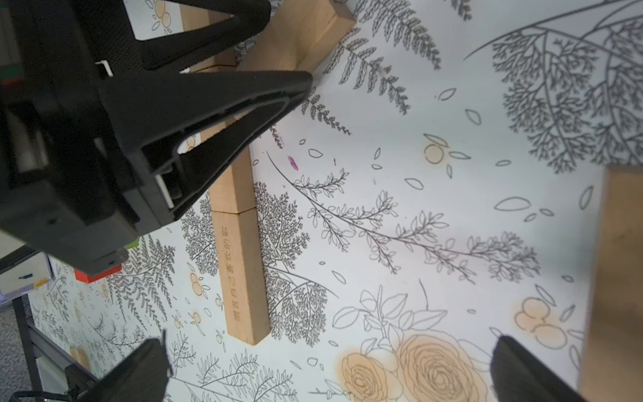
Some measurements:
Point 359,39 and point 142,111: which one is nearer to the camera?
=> In this photo, of point 359,39 and point 142,111, the one closer to the camera is point 142,111.
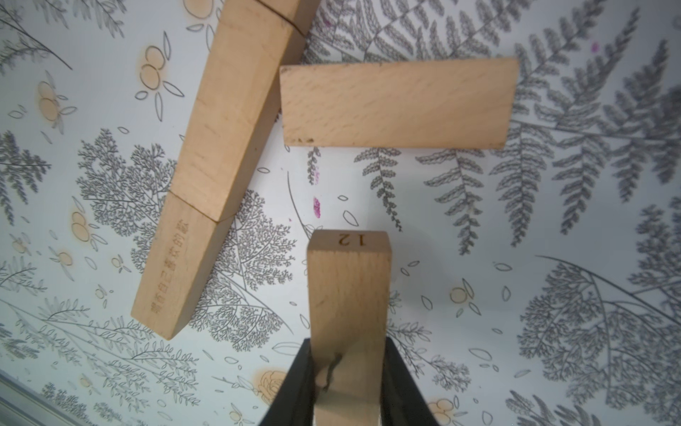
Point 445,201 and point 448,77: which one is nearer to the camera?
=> In this photo, of point 445,201 and point 448,77, the one closer to the camera is point 448,77.
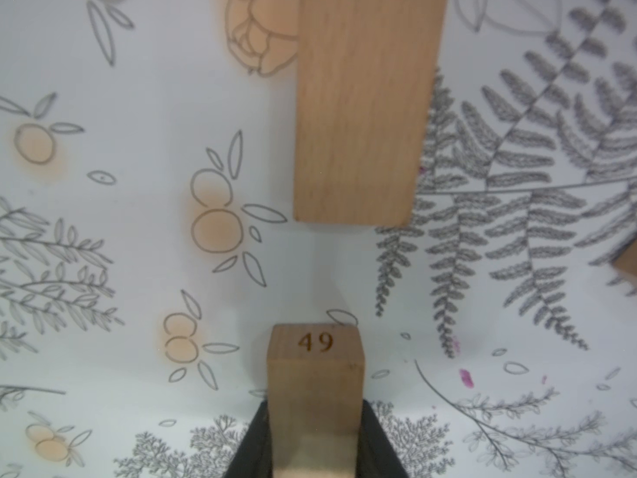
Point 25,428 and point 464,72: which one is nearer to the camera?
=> In this photo, of point 25,428 and point 464,72, the one closer to the camera is point 464,72.
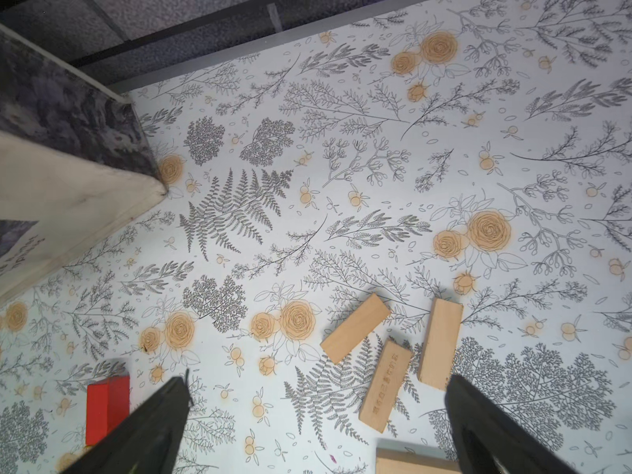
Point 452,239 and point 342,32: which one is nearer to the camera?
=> In this photo, of point 452,239 and point 342,32, the one closer to the camera is point 452,239.
